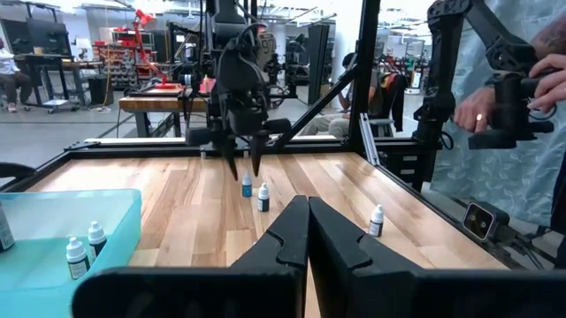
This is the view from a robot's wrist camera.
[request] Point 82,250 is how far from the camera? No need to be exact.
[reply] It's 13 in away.
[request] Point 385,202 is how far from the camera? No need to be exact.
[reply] It's 21 in away.
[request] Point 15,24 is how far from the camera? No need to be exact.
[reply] It's 146 in away.
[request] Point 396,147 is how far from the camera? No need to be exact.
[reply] It's 34 in away.
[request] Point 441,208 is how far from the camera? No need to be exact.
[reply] It's 20 in away.
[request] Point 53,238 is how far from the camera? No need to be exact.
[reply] It's 16 in away.
